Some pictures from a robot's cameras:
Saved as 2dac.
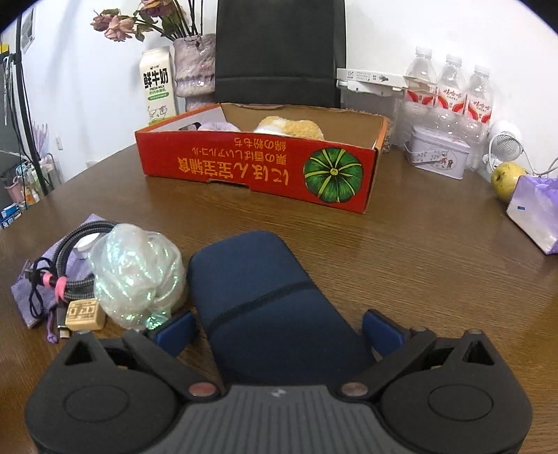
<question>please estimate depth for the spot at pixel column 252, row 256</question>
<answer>15.5cm</answer>
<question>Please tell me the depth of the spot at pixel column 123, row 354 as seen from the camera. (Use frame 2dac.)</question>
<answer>7.2cm</answer>
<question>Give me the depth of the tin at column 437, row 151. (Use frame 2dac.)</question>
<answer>34.3cm</answer>
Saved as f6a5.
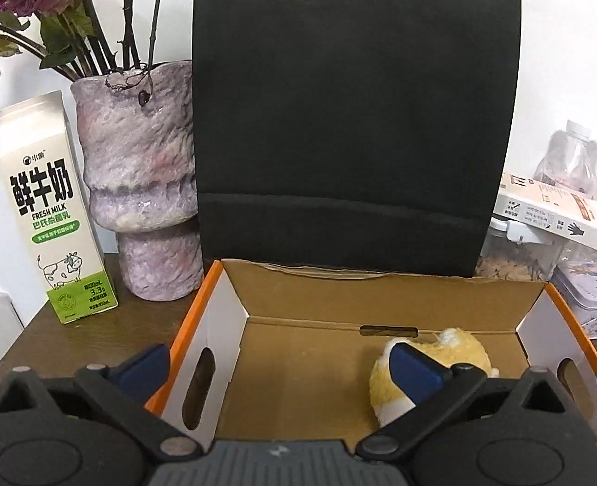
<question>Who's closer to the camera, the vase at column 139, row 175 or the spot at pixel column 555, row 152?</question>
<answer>The vase at column 139, row 175</answer>
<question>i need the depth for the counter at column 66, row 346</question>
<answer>27.7cm</answer>
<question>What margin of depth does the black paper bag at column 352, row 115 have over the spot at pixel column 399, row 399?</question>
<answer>3.9cm</answer>
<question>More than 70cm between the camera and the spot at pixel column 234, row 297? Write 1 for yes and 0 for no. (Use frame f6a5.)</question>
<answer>0</answer>
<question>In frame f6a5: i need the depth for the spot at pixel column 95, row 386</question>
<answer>7.4cm</answer>
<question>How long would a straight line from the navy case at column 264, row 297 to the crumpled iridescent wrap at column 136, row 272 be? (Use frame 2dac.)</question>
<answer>6.7cm</answer>
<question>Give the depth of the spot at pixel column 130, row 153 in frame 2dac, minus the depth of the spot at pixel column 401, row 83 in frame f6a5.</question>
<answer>23.7cm</answer>
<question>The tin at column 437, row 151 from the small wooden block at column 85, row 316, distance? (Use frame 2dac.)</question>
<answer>48.7cm</answer>
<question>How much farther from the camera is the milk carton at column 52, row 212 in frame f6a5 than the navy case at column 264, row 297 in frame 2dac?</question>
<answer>12.6cm</answer>
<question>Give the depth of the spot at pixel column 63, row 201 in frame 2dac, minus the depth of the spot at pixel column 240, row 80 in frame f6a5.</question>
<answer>7.8cm</answer>
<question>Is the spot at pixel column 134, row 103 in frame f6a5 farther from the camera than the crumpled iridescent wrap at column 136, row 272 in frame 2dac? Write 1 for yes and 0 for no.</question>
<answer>1</answer>
